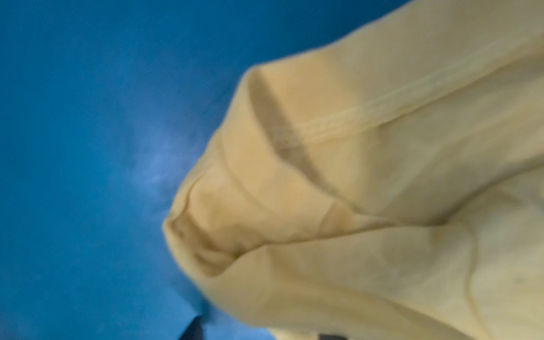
- pixel <72, 197> depth value: 8 cm
- direct distance pixel <143, 268>–pixel <21, 81>: 7 cm
- which nearer pixel <451, 143> or pixel <114, 300>: pixel <451, 143>
- pixel <15, 162> depth value: 8 cm
